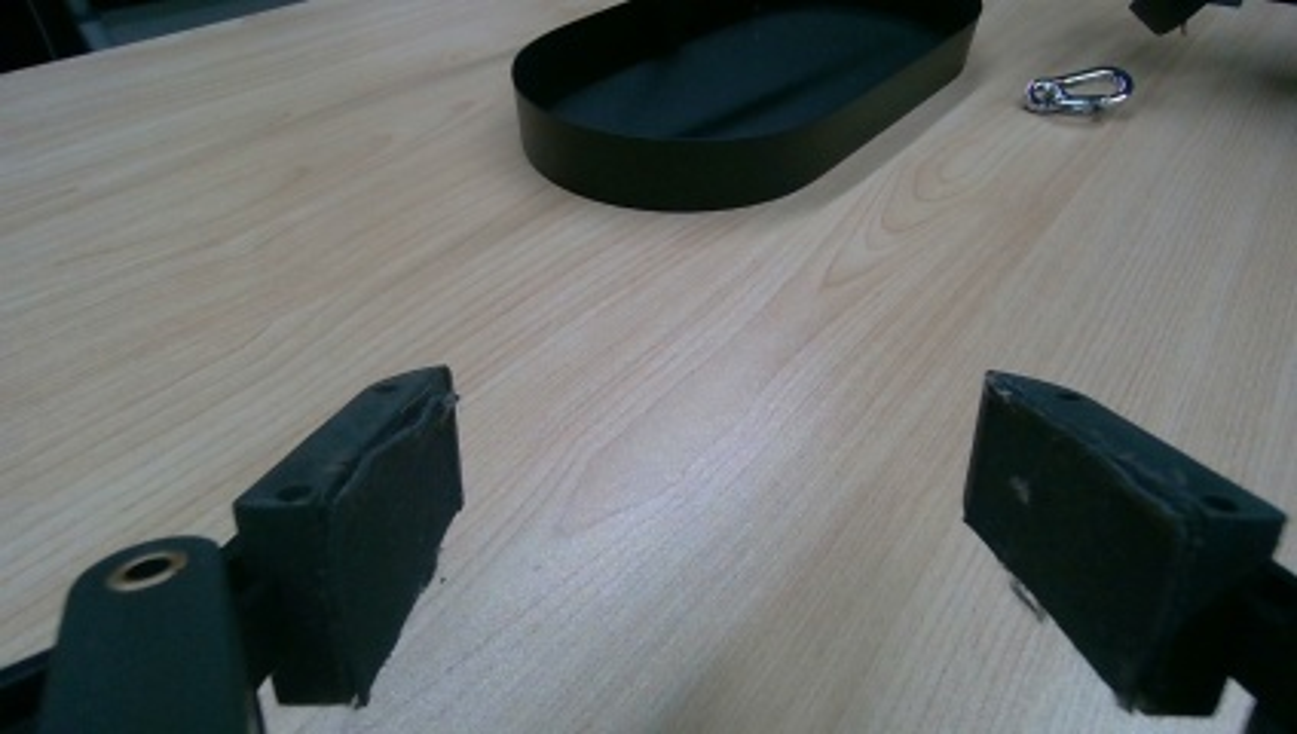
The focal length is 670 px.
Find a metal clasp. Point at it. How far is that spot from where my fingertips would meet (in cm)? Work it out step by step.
Where the fingertips would meet: at (705, 411), depth ≈ 11.4 cm
Metal clasp: at (1050, 99), depth ≈ 32.8 cm
Ahead = object depth - fingertip depth = 32.8 - 11.4 = 21.4 cm
Right of the fingertips ≈ 19.0 cm
Down from the fingertips ≈ -14.1 cm
Straight-line distance = √(ahead² + right² + down²) = √(21.4² + 19.0² + (-14.1)²) = 31.9 cm
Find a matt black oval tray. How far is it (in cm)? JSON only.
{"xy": [695, 99], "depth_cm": 34.2}
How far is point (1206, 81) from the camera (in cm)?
36.0
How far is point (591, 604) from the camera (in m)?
0.148
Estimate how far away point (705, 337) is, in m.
0.211
